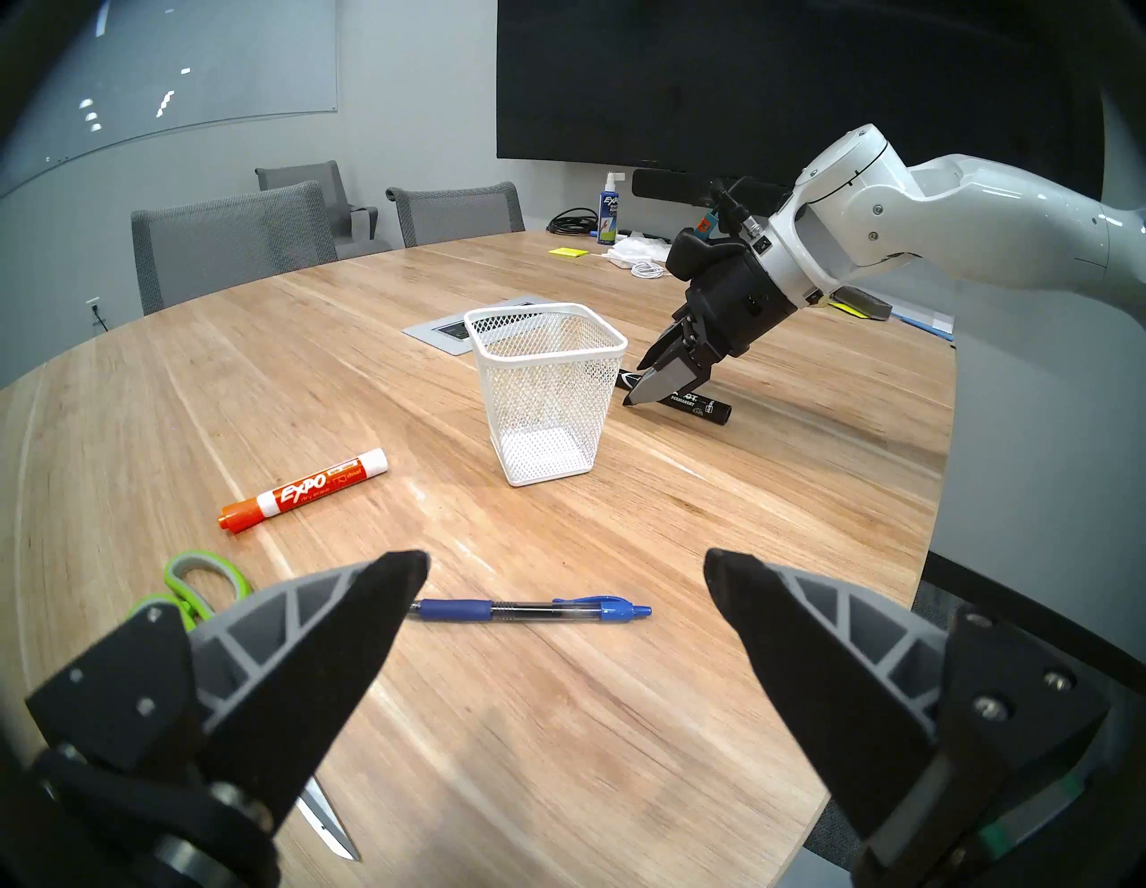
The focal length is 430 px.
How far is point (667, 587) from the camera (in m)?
0.259
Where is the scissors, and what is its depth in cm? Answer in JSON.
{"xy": [312, 803], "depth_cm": 14.9}
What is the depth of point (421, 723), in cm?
18.7
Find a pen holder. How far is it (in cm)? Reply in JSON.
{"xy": [547, 362], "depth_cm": 26.1}
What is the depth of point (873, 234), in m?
0.278
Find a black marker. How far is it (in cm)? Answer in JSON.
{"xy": [722, 414], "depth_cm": 41.3}
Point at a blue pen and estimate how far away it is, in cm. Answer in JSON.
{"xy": [606, 608], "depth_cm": 23.4}
